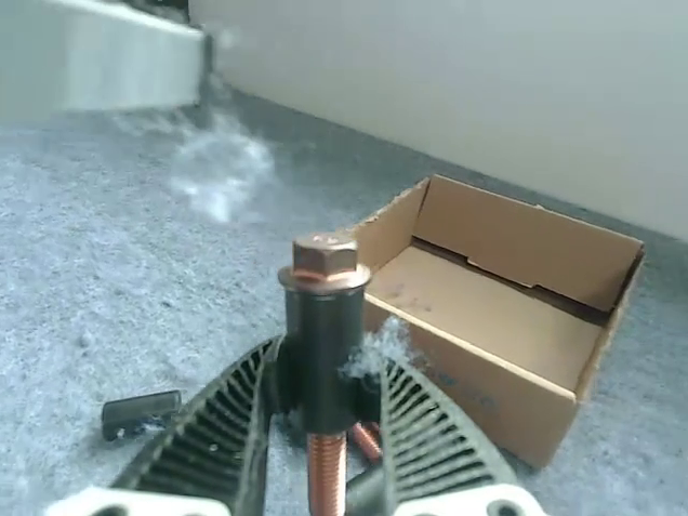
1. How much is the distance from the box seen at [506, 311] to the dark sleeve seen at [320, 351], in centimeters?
approximately 24 centimeters
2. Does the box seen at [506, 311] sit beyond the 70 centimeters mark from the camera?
nope
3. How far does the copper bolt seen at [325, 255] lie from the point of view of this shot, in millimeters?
approximately 100 millimeters
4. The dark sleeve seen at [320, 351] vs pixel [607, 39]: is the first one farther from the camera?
nope
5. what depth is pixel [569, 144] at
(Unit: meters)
approximately 0.43 meters
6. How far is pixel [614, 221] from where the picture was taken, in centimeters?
approximately 43 centimeters
